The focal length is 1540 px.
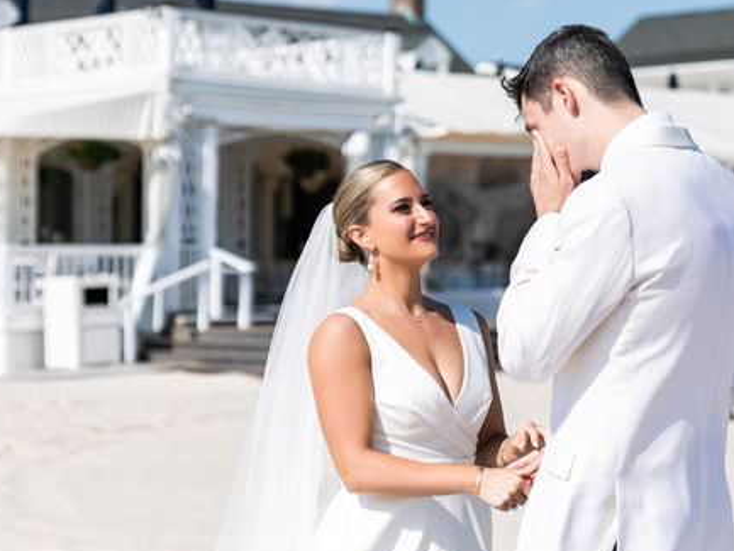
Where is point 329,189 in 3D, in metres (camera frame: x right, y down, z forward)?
(-0.61, -1.42, 25.24)

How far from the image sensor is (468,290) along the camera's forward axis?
2438 cm

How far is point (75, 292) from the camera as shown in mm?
18061

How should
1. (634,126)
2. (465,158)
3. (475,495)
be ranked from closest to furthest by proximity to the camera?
1. (634,126)
2. (475,495)
3. (465,158)

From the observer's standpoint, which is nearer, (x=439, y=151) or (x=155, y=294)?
(x=155, y=294)

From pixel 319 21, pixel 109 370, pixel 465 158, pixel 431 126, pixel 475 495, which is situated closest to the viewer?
pixel 475 495

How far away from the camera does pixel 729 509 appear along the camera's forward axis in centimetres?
292

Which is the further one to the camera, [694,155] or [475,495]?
[475,495]

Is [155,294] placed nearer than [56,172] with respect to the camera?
Yes

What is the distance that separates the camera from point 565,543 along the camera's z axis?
2704mm

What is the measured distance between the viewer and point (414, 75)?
1051 inches

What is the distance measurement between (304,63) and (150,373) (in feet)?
16.9

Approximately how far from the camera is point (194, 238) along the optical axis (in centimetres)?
1942

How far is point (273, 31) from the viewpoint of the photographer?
20.3 m

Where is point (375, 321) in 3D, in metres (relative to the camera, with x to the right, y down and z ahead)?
(0.02, 0.11, 3.54)

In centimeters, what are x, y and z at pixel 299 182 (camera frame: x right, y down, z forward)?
(-108, -149, 2458)

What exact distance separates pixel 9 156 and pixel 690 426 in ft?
56.2

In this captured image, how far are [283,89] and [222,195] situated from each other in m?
3.81

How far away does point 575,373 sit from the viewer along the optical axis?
2.74 meters

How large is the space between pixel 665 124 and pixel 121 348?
1629 centimetres

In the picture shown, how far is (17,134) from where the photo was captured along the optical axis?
17.7 m

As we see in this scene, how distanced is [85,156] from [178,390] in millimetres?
5531

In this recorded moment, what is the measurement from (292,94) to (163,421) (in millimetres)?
6930
